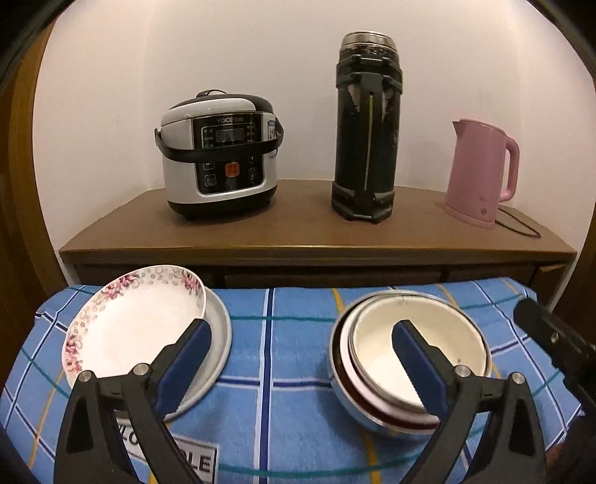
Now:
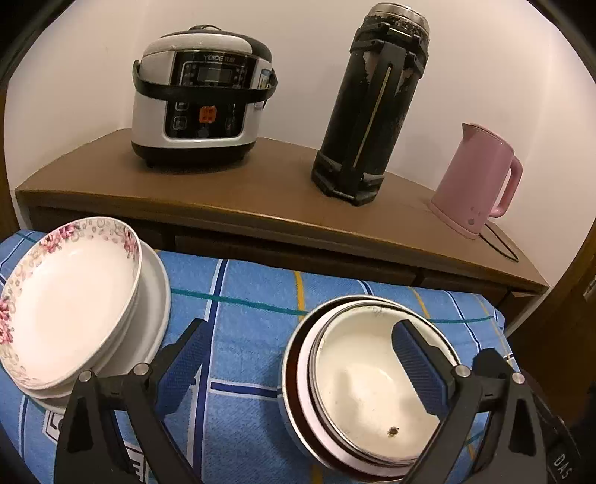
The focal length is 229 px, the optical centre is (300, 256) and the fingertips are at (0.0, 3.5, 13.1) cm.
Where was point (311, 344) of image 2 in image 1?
[348, 334]
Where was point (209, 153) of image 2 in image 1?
[240, 202]
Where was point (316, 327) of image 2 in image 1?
[349, 321]
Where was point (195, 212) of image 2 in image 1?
[238, 253]
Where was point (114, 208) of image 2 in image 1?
[163, 259]
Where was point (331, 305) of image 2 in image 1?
[360, 303]
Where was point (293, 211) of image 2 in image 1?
[321, 238]
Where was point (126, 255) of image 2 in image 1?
[187, 293]
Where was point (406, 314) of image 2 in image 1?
[430, 300]
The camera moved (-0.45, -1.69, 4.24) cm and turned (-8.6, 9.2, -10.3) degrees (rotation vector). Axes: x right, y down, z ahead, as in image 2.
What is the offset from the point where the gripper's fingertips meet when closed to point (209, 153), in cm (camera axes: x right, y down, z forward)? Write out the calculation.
Same point in image 1: (240, 202)
Lens distortion: too large to triangulate
Depth: about 26.1 cm
Right of the camera: about -11.8 cm
Down from the camera: about -13.4 cm
Offset = (right, down, depth) - fingertips = (-11.8, -13.4, 26.1) - (0.0, 3.5, 13.1) = (-11.8, -16.9, 13.0) cm
If I closed now, would that point be between the fingertips? no
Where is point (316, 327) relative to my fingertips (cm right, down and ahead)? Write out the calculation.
Same point in image 1: (349, 321)
Lens distortion: small
Corrected for the turn = (349, 321) rotated by (8.6, -9.2, 10.3) degrees = (302, 288)
Parallax in y = 288 - 327 = -39 px
Pixels from centre = 288 - 256 = 32 px
Depth = (focal length * move down - pixels from centre * move ahead) / parallax = (229 * (-1.69) - 32 * 4.24) / (-39) = (-387.01 - 135.68) / (-39) = -522.69 / (-39) = 13.4 cm
Right of the camera: about 1.0 cm
Down from the camera: about 4.3 cm
Offset = (right, down, depth) - fingertips = (1.0, 4.3, 13.4) - (0.0, 3.5, 13.1) = (1.0, 0.8, 0.3) cm
If I closed now, would that point be between the fingertips? yes
